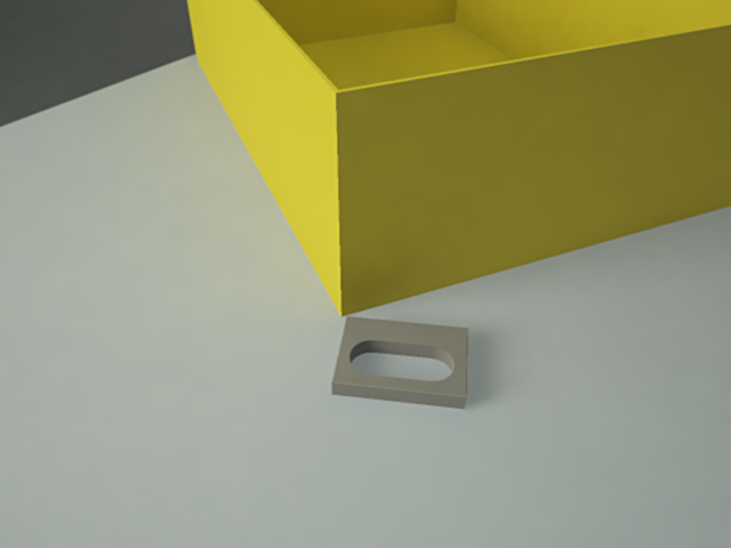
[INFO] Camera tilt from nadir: 50 deg
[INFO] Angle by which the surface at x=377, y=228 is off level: 90 deg
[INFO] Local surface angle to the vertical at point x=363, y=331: 90 deg
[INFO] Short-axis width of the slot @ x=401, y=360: 23 millimeters
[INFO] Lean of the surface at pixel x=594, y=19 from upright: 0 deg
